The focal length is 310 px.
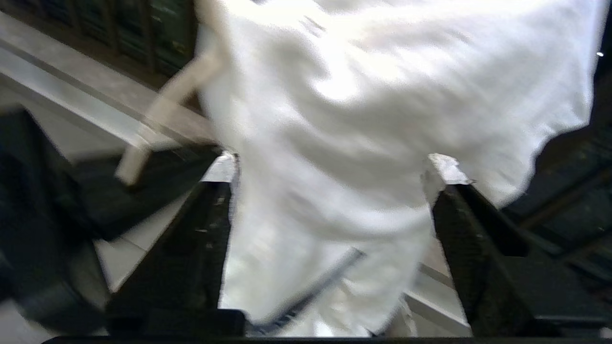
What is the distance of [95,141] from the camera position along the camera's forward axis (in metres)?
1.044

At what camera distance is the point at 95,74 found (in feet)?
3.104

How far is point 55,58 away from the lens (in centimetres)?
94.6

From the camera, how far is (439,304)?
877 millimetres

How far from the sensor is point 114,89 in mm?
928

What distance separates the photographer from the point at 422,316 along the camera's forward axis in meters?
0.898

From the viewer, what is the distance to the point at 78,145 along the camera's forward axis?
1.029m

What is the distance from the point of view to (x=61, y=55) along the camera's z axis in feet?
3.147

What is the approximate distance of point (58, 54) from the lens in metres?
0.959
